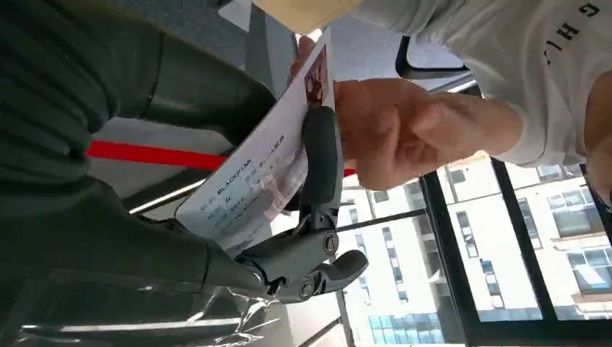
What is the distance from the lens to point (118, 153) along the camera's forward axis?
2.585ft

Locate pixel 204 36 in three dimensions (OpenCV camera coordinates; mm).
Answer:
(-524, -718, 1600)

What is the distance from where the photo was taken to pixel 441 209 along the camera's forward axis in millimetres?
2953

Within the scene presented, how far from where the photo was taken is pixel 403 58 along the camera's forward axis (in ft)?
3.305

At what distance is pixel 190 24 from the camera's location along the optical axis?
1.501m

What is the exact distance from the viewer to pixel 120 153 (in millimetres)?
792

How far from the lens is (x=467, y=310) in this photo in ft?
9.024

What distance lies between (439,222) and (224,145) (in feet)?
7.441

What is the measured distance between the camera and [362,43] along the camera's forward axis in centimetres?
198.3

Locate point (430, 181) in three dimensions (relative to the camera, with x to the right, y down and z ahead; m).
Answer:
(1.205, 0.050, 3.026)

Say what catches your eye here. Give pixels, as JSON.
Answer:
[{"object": "card", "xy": [253, 181]}]

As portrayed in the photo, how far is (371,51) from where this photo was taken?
82.75 inches
